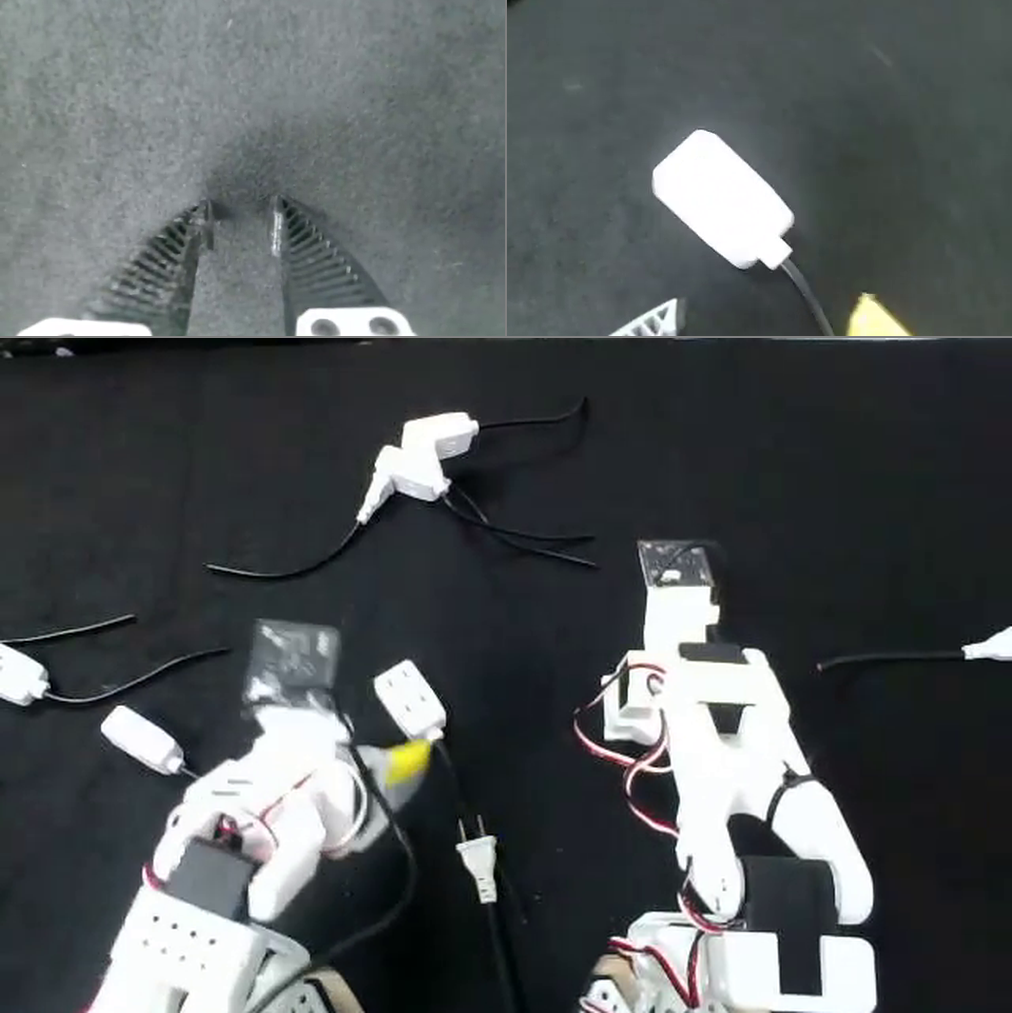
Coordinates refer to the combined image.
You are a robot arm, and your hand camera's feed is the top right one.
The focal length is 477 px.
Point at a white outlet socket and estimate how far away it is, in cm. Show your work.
Location: (723, 214)
Edges: (671, 151), (785, 258)
Apparent size = sqrt((785 - 671)**2 + (258 - 151)**2) = 156 px
Physical size ~ 6.1 cm
Depth = focal length * physical size / apparent size = 477 * 6.1 / 156 = 18.7 cm
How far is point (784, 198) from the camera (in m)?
0.21
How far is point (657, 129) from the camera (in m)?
0.21
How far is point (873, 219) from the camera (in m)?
0.21
